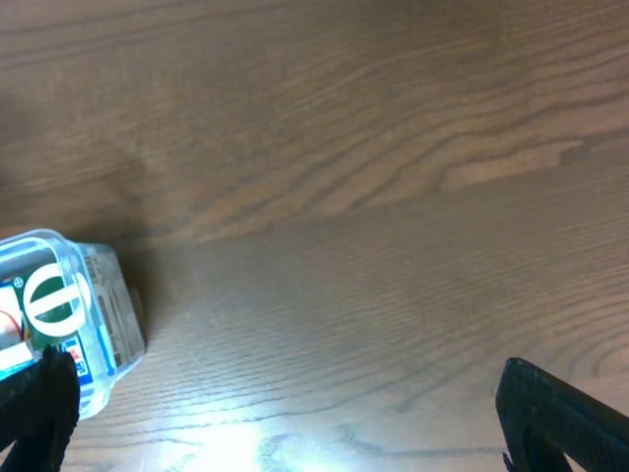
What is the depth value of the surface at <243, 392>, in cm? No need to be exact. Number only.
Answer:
37
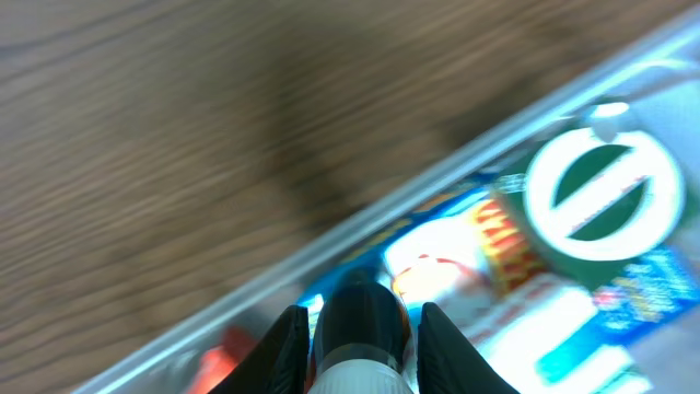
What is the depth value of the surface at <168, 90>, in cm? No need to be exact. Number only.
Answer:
21
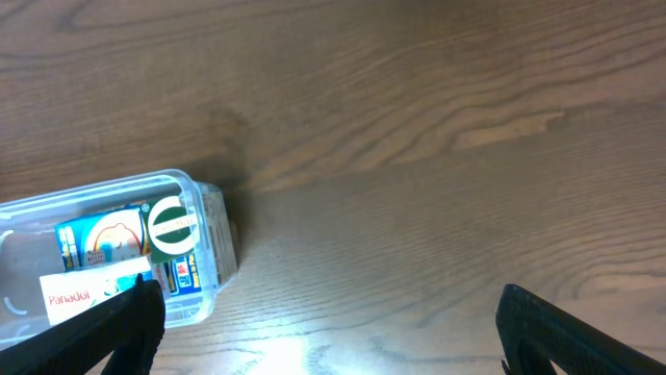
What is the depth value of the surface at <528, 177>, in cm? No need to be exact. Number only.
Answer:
35
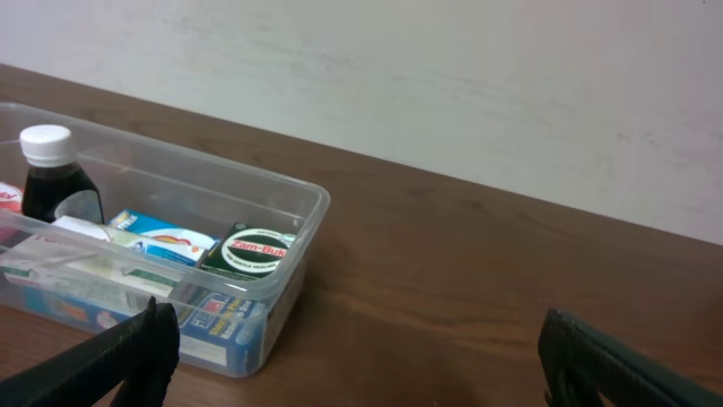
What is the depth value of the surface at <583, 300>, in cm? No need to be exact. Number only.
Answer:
40
